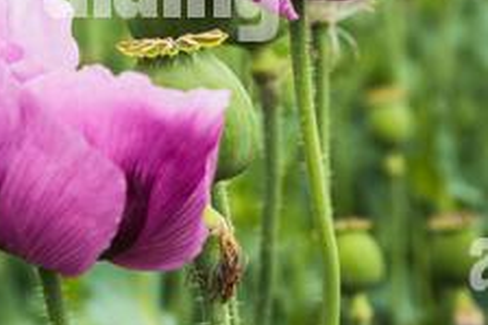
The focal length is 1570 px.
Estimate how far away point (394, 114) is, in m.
1.298
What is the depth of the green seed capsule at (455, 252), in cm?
103.2
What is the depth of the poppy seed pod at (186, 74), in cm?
50.1
